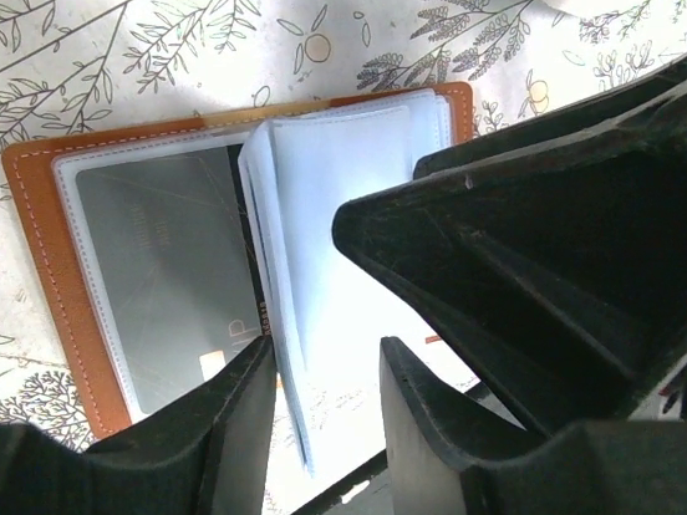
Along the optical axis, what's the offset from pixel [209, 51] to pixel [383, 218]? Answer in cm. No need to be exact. Approx. -4 centimetres
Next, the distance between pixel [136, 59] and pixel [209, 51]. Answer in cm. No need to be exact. Approx. 2 centimetres
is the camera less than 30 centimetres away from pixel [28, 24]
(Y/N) Y
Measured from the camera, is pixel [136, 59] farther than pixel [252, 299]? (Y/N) N
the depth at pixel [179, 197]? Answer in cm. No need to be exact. Approx. 17 centimetres
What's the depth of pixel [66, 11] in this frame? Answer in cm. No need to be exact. Approx. 15 centimetres
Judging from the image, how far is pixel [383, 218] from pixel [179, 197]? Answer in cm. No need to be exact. Approx. 8 centimetres
